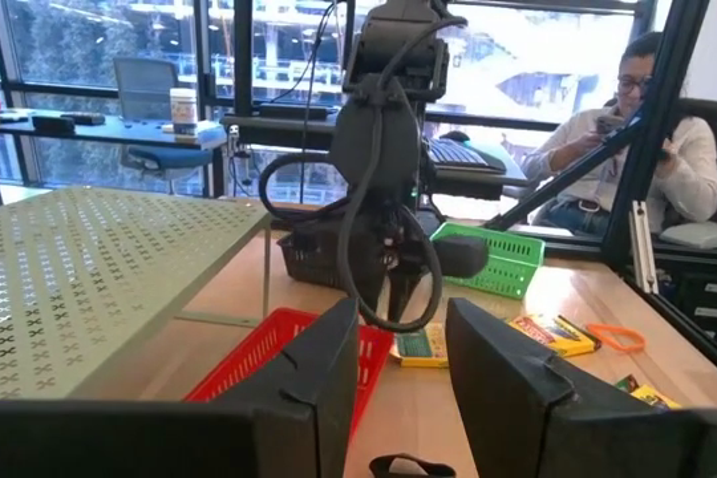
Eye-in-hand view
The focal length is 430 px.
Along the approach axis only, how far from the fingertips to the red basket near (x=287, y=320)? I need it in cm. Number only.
25.0
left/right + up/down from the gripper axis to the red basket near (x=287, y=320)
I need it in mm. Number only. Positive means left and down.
(79, 146)
